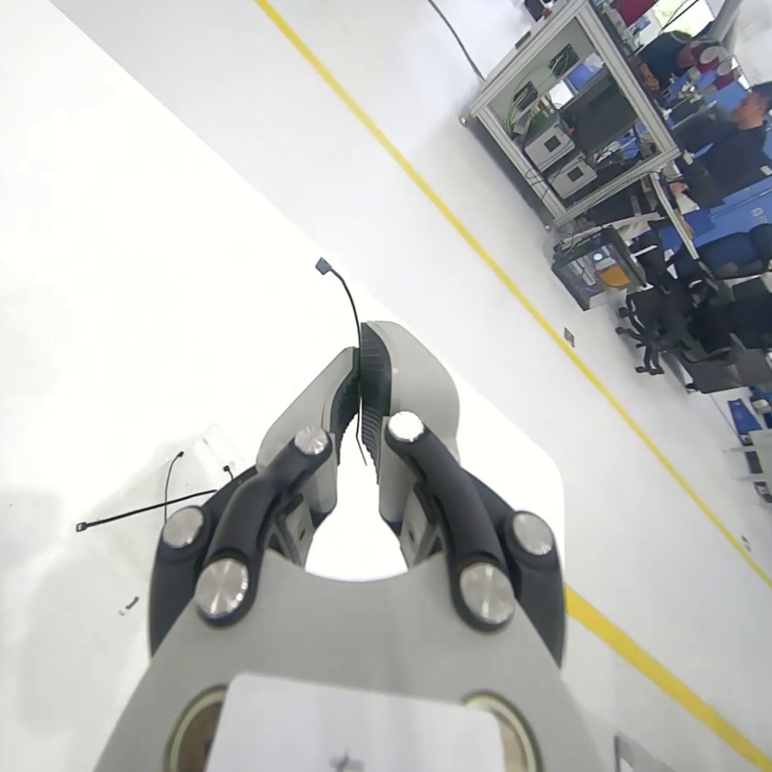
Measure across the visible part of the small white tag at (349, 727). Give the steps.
Actual size: about 3.6 cm
Edge pixels: (218, 727), (498, 727)
Size in pixels = 498 - 218 = 280 px
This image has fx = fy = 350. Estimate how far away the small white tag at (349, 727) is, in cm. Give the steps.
Depth = focal length * actual size / size in pixels = 350 * 3.6 / 280 = 4.5 cm
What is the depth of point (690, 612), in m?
2.06
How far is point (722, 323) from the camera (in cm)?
275.8
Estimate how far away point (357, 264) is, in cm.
145.9
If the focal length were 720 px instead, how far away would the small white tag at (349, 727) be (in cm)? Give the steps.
Depth = focal length * actual size / size in pixels = 720 * 3.6 / 280 = 9.3 cm
